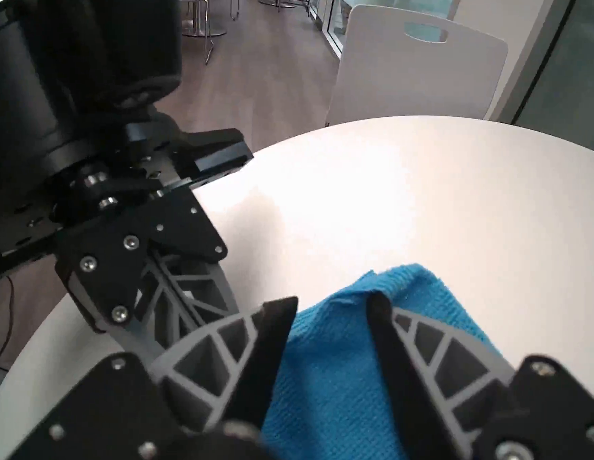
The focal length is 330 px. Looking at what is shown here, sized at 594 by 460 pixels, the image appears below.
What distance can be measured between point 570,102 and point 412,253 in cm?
95.8

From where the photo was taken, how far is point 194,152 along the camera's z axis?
0.478 feet

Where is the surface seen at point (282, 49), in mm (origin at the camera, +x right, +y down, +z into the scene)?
(-155, -1699, 2981)

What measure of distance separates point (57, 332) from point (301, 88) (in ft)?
8.13

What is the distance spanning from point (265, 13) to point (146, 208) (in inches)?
188.72

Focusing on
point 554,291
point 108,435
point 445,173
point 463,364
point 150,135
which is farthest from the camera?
point 445,173

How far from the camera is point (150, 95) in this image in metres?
0.09

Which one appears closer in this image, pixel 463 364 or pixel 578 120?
pixel 463 364

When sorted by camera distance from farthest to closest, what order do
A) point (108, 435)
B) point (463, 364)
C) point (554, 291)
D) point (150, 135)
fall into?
1. point (554, 291)
2. point (150, 135)
3. point (463, 364)
4. point (108, 435)

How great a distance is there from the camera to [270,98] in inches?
85.02

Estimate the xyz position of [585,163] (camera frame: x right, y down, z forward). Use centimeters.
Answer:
(39.3, -9.0, 38.0)

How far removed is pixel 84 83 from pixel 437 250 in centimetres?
21.7

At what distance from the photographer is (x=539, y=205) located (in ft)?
0.93

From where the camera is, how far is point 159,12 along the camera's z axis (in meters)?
0.07

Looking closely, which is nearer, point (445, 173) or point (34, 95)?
point (34, 95)

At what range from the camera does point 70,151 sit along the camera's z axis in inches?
3.55

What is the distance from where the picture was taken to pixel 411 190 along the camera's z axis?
0.894 feet

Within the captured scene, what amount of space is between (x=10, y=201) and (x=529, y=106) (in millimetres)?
1226

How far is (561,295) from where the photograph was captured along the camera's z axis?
204mm

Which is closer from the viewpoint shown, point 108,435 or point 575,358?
point 108,435

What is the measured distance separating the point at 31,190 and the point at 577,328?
11.31 inches

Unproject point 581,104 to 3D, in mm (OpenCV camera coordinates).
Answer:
(774, -340, 741)

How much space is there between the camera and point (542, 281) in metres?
0.21
